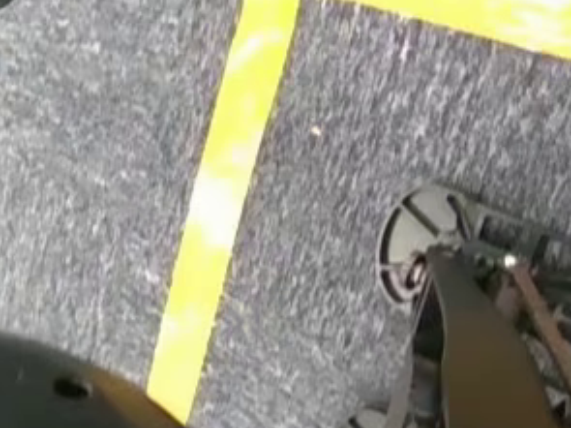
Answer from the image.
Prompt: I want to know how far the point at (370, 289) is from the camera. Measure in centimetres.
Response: 66.6cm.

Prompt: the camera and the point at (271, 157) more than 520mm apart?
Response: Yep.

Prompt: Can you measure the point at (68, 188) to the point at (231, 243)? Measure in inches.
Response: 8.9in.

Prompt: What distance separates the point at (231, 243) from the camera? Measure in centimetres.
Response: 74.7cm.

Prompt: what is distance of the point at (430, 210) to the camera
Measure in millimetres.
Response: 607mm.

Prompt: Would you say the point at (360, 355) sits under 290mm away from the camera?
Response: Nope.

